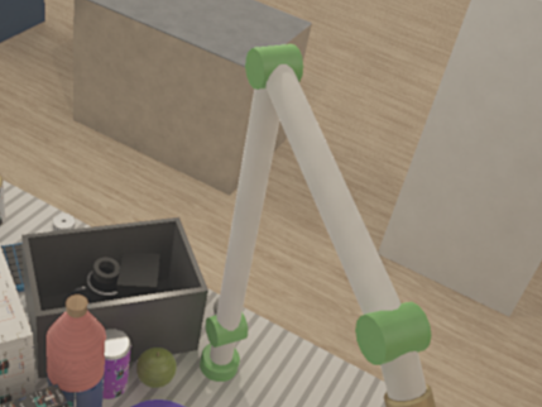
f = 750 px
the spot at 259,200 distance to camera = 115 centimeters
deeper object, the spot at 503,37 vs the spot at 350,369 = The spot at 503,37
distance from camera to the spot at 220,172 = 287 centimeters
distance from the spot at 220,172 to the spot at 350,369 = 150 centimeters
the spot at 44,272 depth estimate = 144 centimeters
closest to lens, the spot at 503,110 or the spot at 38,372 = The spot at 38,372
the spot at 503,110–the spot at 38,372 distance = 158 centimeters
